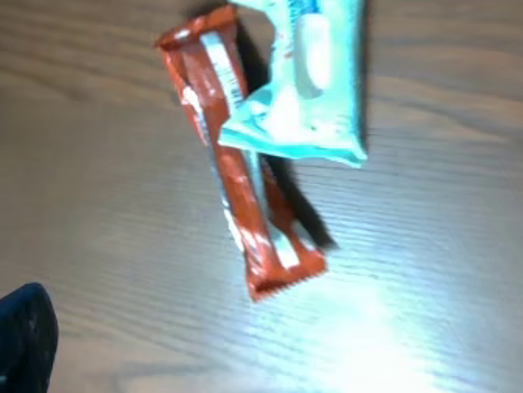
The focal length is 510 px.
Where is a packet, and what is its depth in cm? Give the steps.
Pixel: (284, 258)
Edge pixels: (193, 19), (292, 282)
Apparent size = √((292 - 193)² + (282 - 19)²) = 281 px
Physical size ≈ 16.5 cm
Depth = focal length · physical size / apparent size = 510 · 16.5 / 281 = 29.9 cm
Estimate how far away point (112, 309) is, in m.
0.375
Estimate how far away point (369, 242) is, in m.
0.310
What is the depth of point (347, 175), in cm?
30.6
